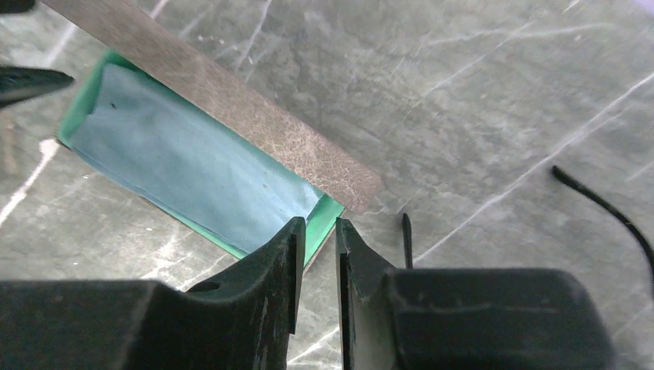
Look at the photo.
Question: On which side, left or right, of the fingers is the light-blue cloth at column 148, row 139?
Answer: left

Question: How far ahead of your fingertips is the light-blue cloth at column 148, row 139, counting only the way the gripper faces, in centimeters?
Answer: 6.4 cm

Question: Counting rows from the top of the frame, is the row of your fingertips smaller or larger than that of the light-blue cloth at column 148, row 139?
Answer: larger

